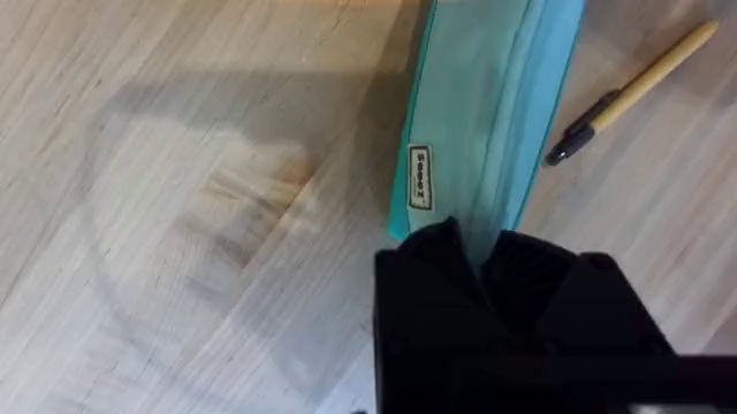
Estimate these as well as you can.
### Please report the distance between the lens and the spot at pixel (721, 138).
about 0.303 m

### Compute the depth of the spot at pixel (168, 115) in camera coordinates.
about 0.230 m

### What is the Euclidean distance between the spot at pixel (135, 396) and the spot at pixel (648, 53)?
about 0.392 m

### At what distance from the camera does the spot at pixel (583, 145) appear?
about 0.281 m

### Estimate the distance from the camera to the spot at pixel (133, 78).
about 0.225 m

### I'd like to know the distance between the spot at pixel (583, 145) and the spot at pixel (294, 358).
about 0.235 m

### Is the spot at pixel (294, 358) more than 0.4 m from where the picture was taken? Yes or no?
no

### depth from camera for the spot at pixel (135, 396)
about 0.247 m

